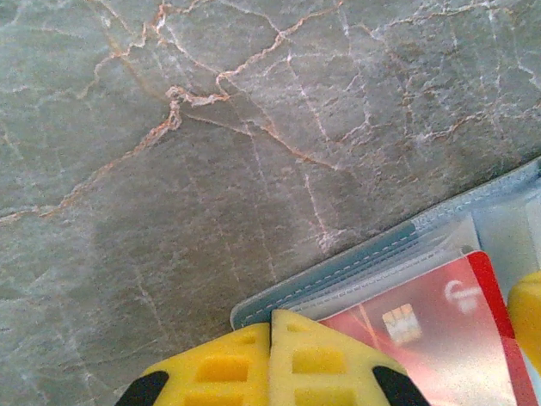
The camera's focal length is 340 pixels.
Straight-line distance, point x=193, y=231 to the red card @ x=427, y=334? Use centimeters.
6.9
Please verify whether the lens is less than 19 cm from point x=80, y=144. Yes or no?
yes
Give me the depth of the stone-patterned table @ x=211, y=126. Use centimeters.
8.3
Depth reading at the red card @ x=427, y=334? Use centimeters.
9.2
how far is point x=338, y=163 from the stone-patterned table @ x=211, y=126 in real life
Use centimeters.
3.5
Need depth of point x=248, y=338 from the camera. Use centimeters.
7.6
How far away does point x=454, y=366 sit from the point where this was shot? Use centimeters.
9.5
